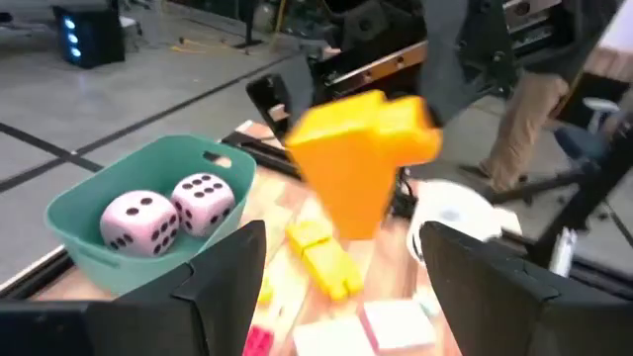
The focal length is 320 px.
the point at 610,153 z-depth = 514 millimetres
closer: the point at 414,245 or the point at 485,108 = the point at 414,245
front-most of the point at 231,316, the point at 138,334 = the point at 138,334
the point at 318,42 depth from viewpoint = 4696 millimetres
